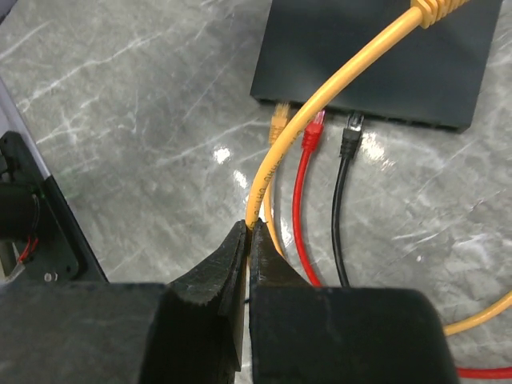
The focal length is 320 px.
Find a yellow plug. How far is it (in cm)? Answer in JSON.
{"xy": [282, 114], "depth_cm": 25.3}
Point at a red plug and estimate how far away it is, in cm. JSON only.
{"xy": [314, 131], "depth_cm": 24.2}
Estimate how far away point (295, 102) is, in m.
0.247
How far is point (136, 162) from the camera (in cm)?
32.0
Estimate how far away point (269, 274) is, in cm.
8.5
